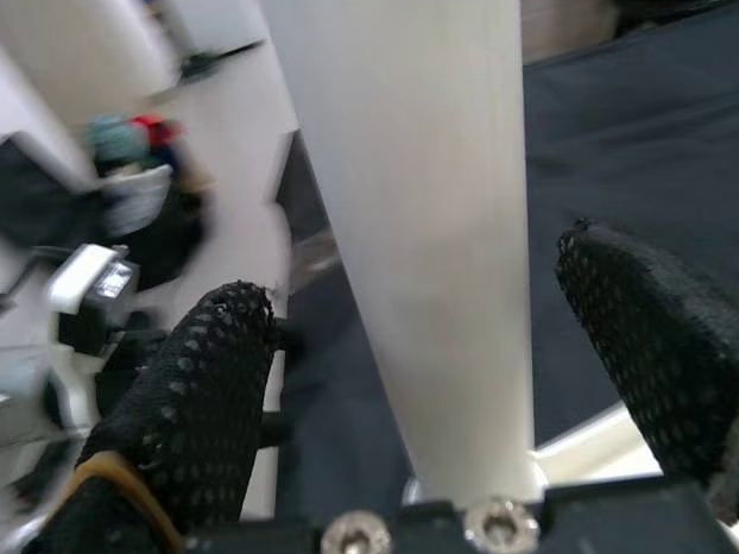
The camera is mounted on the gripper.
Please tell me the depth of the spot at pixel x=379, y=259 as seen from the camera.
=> Around 84 mm.
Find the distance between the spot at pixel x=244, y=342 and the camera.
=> Around 85 mm.
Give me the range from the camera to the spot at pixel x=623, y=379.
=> Around 78 mm.
